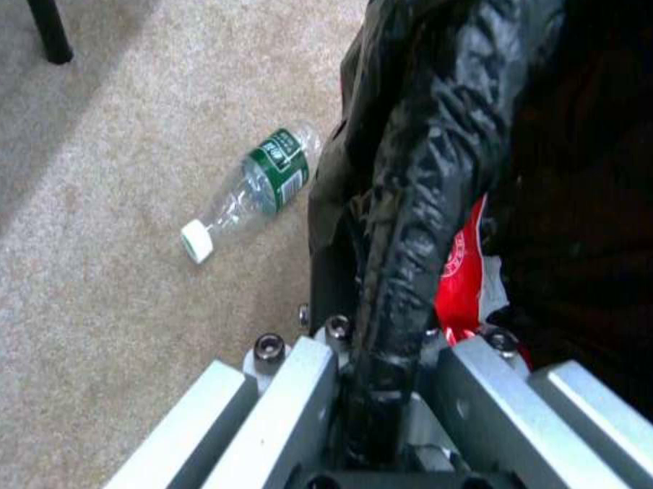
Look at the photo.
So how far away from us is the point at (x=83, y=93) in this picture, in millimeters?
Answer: 410
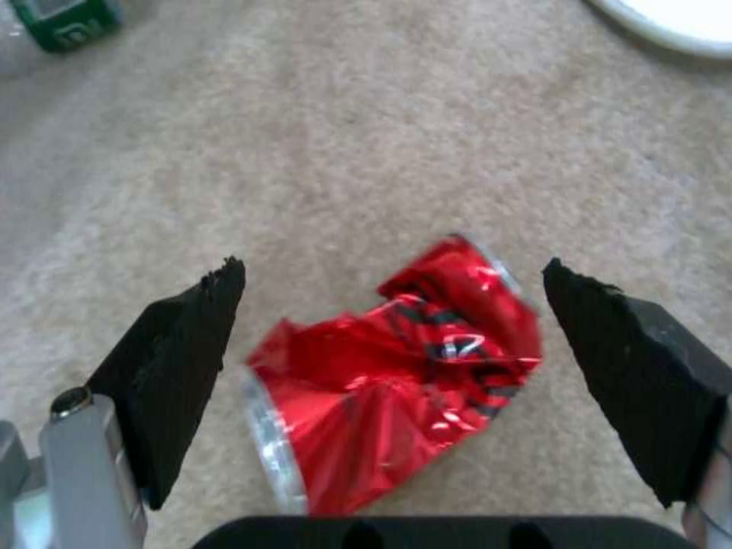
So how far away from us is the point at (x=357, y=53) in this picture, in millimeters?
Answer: 282
